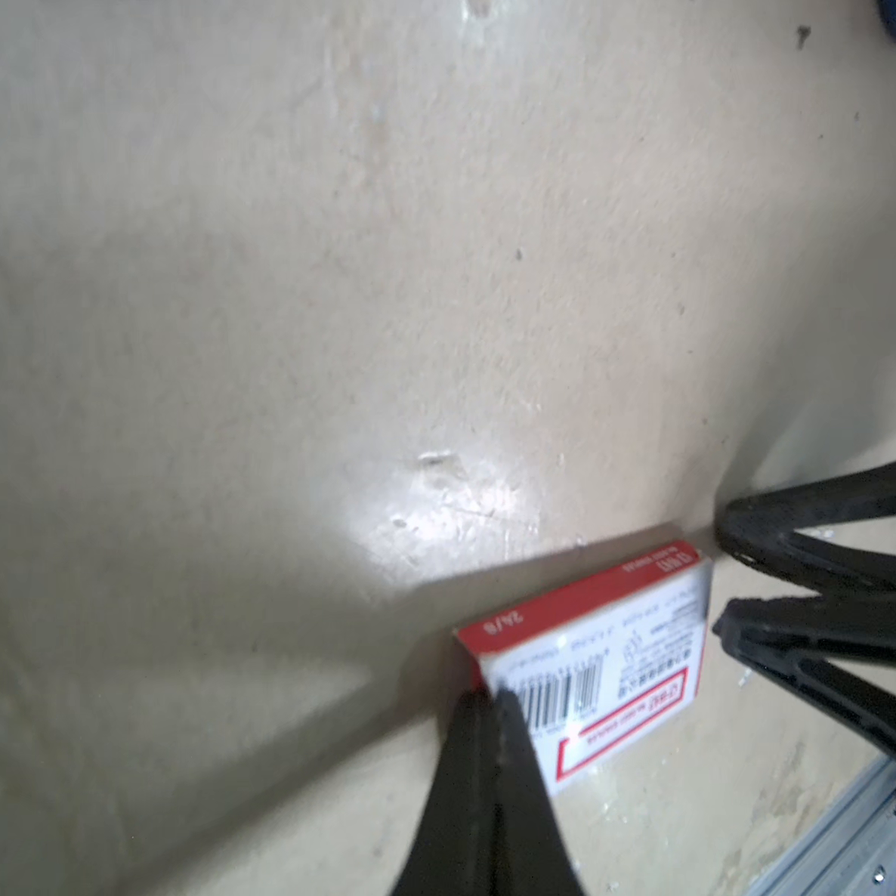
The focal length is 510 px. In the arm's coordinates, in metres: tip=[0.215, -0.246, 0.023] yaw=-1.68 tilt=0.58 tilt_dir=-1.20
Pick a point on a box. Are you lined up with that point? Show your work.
Box: pixel (607, 668)
Going straight down, the gripper lands at: (452, 684)
Offset right in the image ≈ 0.030 m
Offset up in the image ≈ -0.001 m
Image right, in the arm's axes = (cos(yaw), sin(yaw)) = (cos(-1.68), sin(-1.68)) = (-0.109, -0.994)
Image up, in the arm's axes = (-sin(yaw), cos(yaw)) = (0.994, -0.109)
Move = offset right × image right + offset up × image up = 0.030 × (-0.109, -0.994) + (-0.001) × (0.994, -0.109) = (-0.004, -0.030) m
New position = tip + move = (0.215, -0.246) + (-0.004, -0.030) = (0.211, -0.276) m
Length of the move = √((-0.004)² + (-0.030)²) = 0.030 m
Lined up (within 0.02 m)? 0.030 ≥ 0.02, so no
